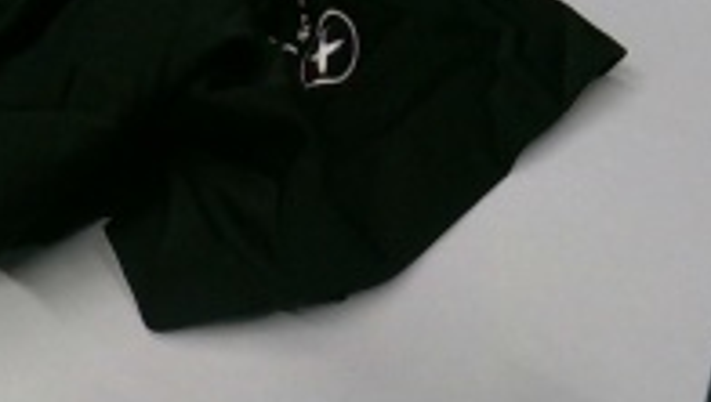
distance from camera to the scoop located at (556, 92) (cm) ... No scoop in this image.
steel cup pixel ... Not in view.
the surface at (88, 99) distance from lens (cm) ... 18.8
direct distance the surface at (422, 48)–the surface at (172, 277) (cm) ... 9.9
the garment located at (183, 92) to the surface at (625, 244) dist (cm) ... 11.3
